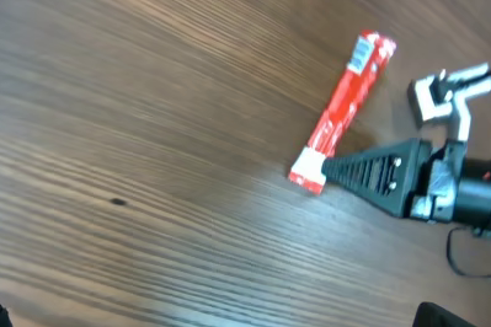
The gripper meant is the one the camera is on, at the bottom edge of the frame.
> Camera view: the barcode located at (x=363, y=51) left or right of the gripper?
Right
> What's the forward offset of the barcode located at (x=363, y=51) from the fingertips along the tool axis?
Approximately 31.5 centimetres
